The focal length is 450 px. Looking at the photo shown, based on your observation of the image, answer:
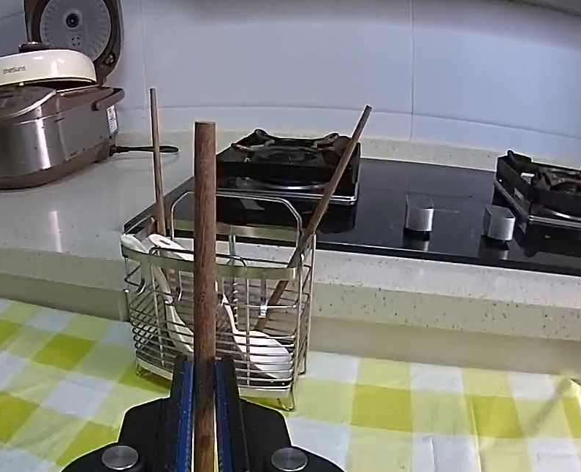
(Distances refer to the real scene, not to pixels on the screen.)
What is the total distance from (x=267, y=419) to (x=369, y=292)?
0.333m

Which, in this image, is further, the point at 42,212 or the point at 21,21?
the point at 21,21

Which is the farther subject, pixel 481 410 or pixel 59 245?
pixel 59 245

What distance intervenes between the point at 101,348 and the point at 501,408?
0.425 meters

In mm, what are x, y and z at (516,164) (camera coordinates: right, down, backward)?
(389, -123, -694)

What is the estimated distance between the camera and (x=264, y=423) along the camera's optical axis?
0.085m

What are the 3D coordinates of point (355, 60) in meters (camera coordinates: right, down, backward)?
(0.148, -0.367, -0.897)

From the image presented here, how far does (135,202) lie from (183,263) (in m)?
0.335

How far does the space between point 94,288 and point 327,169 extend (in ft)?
1.116

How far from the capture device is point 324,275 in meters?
0.425

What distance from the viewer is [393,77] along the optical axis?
899 millimetres

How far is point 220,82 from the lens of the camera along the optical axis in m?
0.959

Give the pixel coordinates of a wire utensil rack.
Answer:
(223, 312)

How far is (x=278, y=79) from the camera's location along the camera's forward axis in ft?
3.080

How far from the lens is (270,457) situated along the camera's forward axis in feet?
0.238

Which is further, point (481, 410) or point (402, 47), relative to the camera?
point (402, 47)

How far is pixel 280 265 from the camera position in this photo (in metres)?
0.330

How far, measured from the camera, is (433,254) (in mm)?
468
